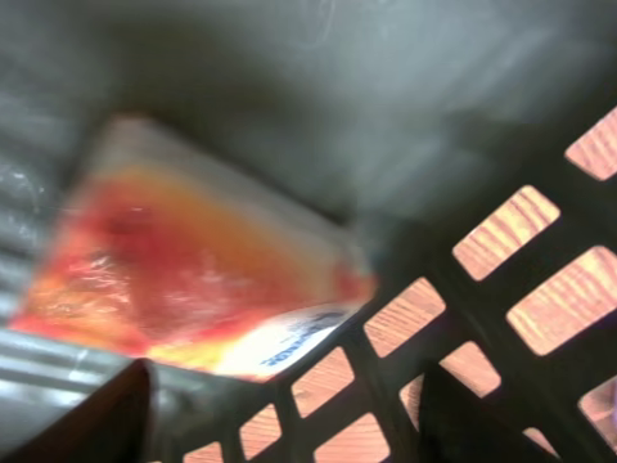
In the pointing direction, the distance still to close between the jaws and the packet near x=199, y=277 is 1.7 centimeters.
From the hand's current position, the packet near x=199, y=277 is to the left.
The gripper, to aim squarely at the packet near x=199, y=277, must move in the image up.
